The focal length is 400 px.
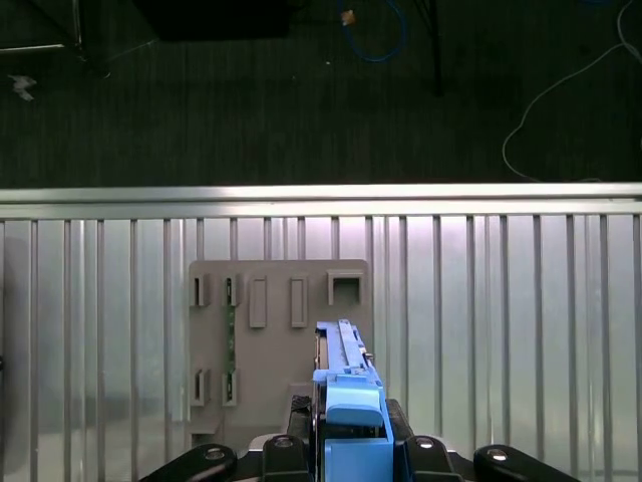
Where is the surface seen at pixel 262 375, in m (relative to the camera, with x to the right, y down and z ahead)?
(-0.067, 0.147, 0.452)

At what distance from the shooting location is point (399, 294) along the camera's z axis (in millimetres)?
466

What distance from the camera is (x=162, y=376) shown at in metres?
0.464

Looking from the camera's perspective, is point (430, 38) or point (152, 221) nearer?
point (152, 221)

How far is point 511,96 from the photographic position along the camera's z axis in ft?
4.153

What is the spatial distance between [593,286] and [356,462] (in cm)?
47.7

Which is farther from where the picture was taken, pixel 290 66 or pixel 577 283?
pixel 290 66

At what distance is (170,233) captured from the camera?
46.5cm

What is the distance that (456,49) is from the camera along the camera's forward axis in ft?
4.156

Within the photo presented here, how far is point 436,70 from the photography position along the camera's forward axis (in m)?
1.257

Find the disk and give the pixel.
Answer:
(343, 367)

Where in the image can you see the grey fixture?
[272,342]

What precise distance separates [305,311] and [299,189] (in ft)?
0.463

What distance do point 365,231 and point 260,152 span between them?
0.882 metres

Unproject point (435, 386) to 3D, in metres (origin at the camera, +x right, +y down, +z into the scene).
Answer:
(0.135, 0.165, 0.466)

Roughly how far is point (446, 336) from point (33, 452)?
505 millimetres

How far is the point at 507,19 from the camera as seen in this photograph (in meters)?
1.271

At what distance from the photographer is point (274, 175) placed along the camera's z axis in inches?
49.84
